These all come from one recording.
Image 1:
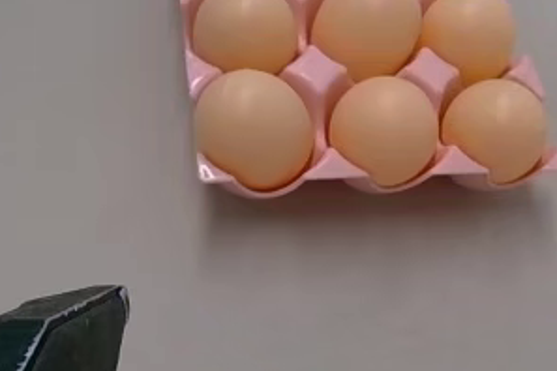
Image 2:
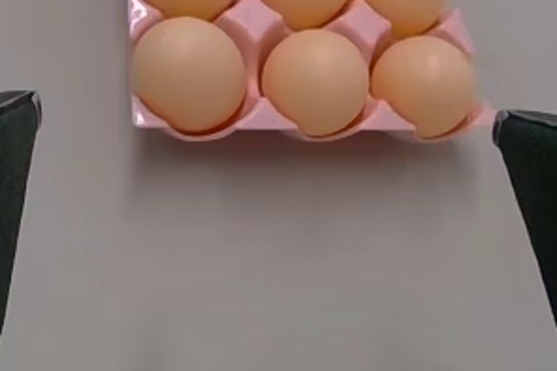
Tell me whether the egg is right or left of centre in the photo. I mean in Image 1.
right
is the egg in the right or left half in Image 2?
left
